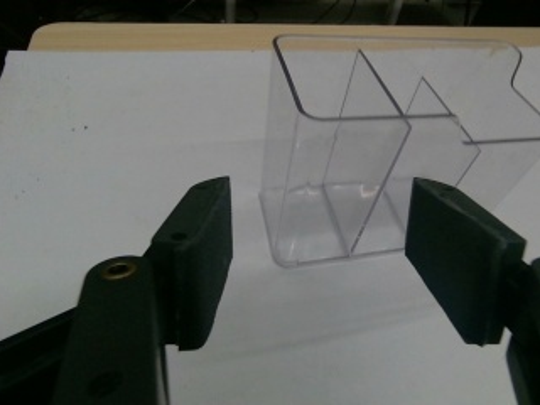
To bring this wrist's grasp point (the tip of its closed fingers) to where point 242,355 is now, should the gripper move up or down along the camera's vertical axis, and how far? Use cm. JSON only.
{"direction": "down", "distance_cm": 7.1}

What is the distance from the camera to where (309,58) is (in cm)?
18.3

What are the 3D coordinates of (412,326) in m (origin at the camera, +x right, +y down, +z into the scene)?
(0.076, 0.066, 0.190)

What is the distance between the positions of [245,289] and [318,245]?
47 millimetres

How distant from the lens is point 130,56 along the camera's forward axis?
32.9cm

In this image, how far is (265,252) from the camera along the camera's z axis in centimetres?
21.5

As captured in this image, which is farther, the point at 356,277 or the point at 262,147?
the point at 262,147

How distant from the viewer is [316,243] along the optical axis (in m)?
0.20

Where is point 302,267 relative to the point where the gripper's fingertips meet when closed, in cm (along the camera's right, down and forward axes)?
(0.1, 3.5, 9.8)

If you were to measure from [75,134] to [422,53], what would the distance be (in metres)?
0.23

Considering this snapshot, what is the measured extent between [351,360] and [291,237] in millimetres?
69

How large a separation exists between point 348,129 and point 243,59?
0.764ft

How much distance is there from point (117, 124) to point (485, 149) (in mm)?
239

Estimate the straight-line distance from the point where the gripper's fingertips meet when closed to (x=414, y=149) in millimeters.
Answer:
69

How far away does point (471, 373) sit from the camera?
0.18m

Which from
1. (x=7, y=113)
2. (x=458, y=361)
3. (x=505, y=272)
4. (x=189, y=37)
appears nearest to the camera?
(x=505, y=272)

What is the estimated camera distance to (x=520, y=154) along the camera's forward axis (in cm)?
16.8

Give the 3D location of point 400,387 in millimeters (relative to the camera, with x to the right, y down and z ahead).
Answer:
(63, 89, 171)

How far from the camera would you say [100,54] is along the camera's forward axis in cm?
32.7

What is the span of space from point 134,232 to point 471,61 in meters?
0.22

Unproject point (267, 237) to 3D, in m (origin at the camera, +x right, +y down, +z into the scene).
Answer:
(-0.001, 0.021, 0.222)

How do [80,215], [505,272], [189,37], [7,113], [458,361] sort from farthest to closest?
1. [189,37]
2. [7,113]
3. [80,215]
4. [458,361]
5. [505,272]

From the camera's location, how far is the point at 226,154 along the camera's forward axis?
262 millimetres

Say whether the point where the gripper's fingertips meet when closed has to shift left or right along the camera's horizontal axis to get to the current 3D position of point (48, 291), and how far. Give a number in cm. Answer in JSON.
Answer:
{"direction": "left", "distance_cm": 12.8}

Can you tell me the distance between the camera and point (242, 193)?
0.790 ft

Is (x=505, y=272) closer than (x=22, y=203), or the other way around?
(x=505, y=272)
